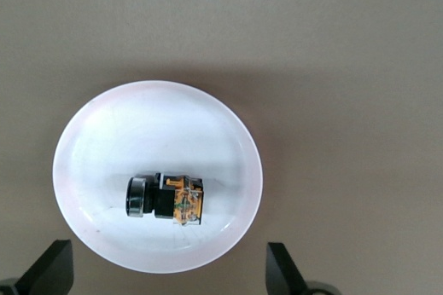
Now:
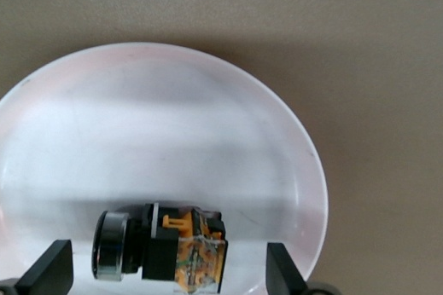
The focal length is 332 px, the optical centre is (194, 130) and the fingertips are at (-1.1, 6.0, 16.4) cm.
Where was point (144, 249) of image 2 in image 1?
[155, 197]
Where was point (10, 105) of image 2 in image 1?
[79, 117]
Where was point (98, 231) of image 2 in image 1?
[129, 187]
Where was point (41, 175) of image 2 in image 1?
[94, 156]
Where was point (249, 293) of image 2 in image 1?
[221, 232]
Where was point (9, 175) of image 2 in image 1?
[75, 157]
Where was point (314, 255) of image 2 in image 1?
[255, 202]
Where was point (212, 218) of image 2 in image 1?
[196, 181]
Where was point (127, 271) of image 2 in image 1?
[146, 211]
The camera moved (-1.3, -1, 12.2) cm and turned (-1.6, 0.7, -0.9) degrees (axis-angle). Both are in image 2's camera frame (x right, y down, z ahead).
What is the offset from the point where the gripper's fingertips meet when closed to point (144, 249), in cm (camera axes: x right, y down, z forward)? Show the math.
Match in image 1: (155, 197)
Lens distortion: small
Without the rotation = (155, 197) rotated by (1.6, -0.7, 0.9) degrees = (150, 187)
Parallax in y = 187 − 249 = -62 px
Pixels from centre = 187 − 130 = 57 px
Depth = (focal length × move down − pixels from centre × move ahead) ÷ parallax = (332 × (-1) − 57 × 12.2) ÷ (-62) = (-332 − 695.4) ÷ (-62) = -1027.4 ÷ (-62) = 16.6 cm
Right of the camera = (x − centre x) × depth ÷ focal length = (144 − 194) × 16.6 ÷ 332 = -2.5 cm
Down from the camera = (y − centre y) × depth ÷ focal length = (249 − 130) × 16.6 ÷ 332 = 6.0 cm
Offset = (right, down, depth) − fingertips = (-2.5, 6.0, 16.6) − (-1.1, 6.0, 16.4) = (-1.4, 0.0, 0.2) cm
Between the fingers? yes
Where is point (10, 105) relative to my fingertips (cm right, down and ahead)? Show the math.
Match in image 1: (79, 117)
Lens distortion: small
Without the rotation = (79, 117) rotated by (1.6, -0.7, 0.9) degrees = (75, 106)
Parallax in x = 75 − 10 = 65 px
Pixels from centre = 75 − 194 = -119 px
Depth = (focal length × move right − pixels from centre × move ahead) ÷ parallax = (332 × (-1.3) − (-119) × 12.2) ÷ 65 = (-431.6 − (-1451.8)) ÷ 65 = 1020.2 ÷ 65 = 15.7 cm
Right of the camera = (x − centre x) × depth ÷ focal length = (10 − 194) × 15.7 ÷ 332 = -8.7 cm
Down from the camera = (y − centre y) × depth ÷ focal length = (105 − 130) × 15.7 ÷ 332 = -1.2 cm
Offset = (right, down, depth) − fingertips = (-8.7, -1.2, 15.7) − (-1.1, 6.0, 16.4) = (-7.6, -7.2, -0.7) cm
Between the fingers? no
